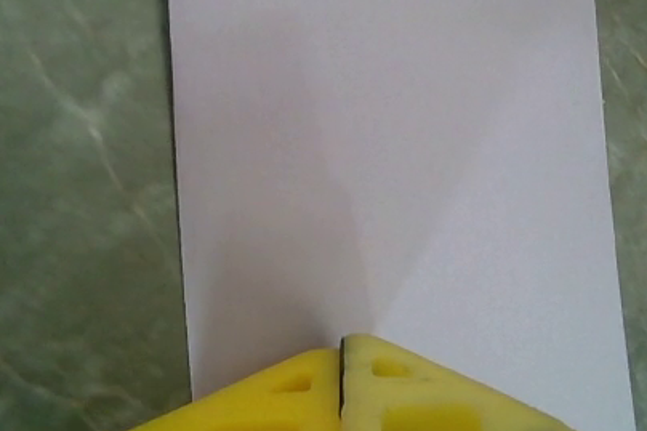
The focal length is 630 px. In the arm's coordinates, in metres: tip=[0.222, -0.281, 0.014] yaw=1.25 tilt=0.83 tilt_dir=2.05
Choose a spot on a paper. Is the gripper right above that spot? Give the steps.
Paper: pixel (393, 177)
Spot straight below the gripper: (335, 366)
Offset right in the picture ≈ 0.012 m
Offset up in the picture ≈ 0.029 m
Picture right, in the arm's axes = (cos(yaw), sin(yaw)) = (cos(1.25), sin(1.25)) = (0.315, 0.949)
Picture up, in the arm's axes = (-sin(yaw), cos(yaw)) = (-0.949, 0.315)
Move = offset right × picture right + offset up × picture up = 0.012 × (0.315, 0.949) + 0.029 × (-0.949, 0.315) = (-0.024, 0.021) m
New position = tip + move = (0.222, -0.281) + (-0.024, 0.021) = (0.198, -0.260) m
Length of the move = √((-0.024)² + 0.021²) = 0.032 m
Lined up (within 0.02 m)? 0.032 ≥ 0.02, so no
